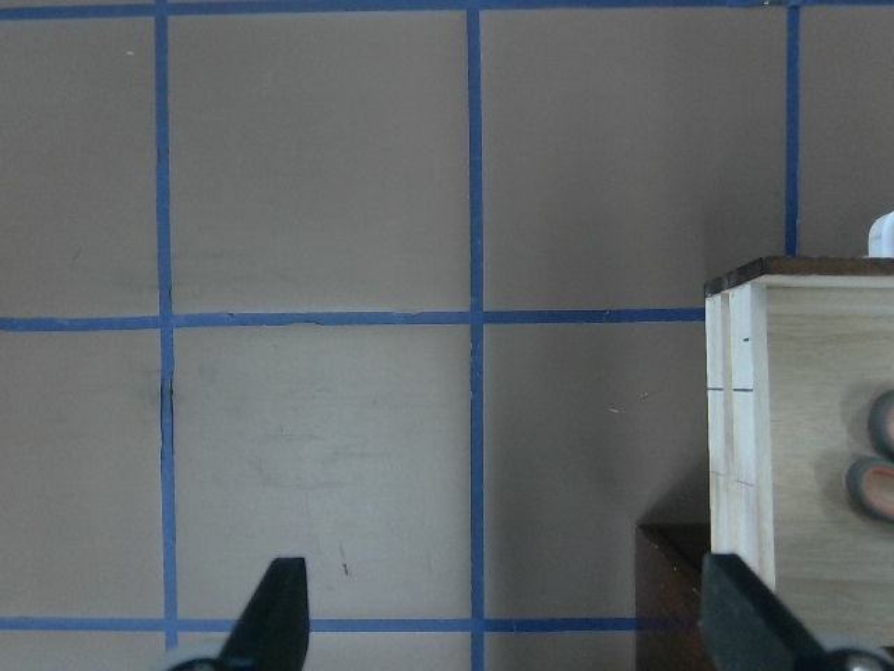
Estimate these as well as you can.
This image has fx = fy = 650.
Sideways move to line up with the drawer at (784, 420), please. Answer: 185 millimetres to the right.
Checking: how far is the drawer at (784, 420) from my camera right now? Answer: 382 millimetres.
